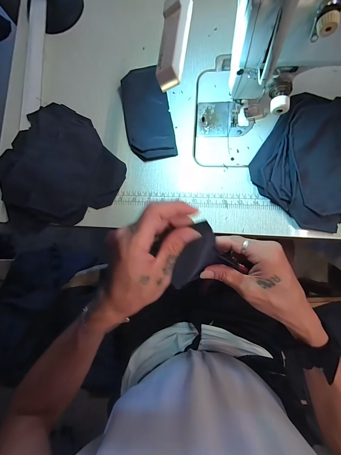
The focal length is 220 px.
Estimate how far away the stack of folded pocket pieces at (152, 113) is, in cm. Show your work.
Endpoints: (137, 69), (155, 160)
Actual span ≈ 16.8 cm
Span in the image = √((155 - 137)² + (160 - 69)²) = 93 px
Distance = focal length · actual span / span in the image = 220 · 16.8 / 93 = 39.7 cm
